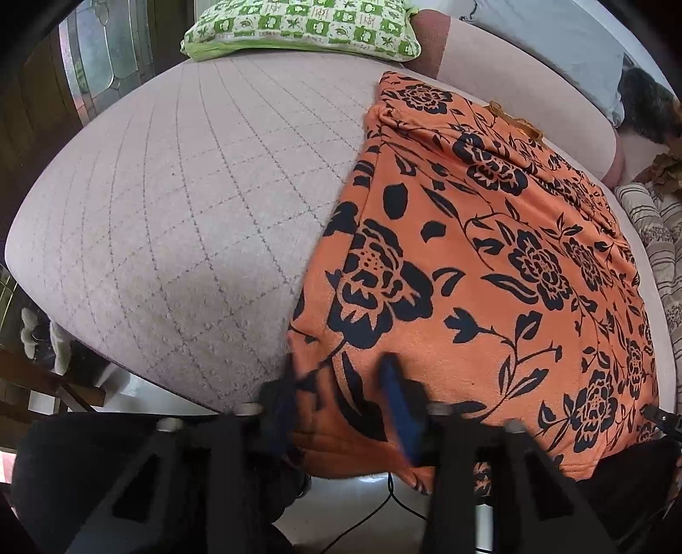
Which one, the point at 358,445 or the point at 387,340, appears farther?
the point at 387,340

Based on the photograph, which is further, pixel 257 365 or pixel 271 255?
pixel 271 255

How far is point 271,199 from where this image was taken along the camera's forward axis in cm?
14.9

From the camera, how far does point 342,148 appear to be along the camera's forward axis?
7.42 inches

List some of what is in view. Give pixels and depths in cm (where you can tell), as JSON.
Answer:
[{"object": "orange cloth", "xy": [469, 264], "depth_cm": 14.2}, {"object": "pale bed", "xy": [191, 191], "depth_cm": 14.6}, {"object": "green pillow", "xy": [299, 26]}]

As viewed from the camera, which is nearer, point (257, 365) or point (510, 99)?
point (257, 365)

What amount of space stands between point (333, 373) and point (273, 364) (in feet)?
0.09

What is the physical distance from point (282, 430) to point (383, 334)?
6.4cm

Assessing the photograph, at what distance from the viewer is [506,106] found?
0.44 meters

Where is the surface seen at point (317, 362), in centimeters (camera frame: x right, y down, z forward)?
(-0.9, 3.0, 10.9)

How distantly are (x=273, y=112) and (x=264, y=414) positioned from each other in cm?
26.5

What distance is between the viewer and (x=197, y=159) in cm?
16.4

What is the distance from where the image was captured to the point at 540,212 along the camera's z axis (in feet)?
0.64

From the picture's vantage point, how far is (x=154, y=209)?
13.7cm

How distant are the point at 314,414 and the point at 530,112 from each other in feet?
2.62

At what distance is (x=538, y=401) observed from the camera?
0.11 meters

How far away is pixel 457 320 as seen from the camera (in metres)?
0.13

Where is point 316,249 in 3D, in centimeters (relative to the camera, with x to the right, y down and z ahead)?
(-1.1, -2.1, 12.9)
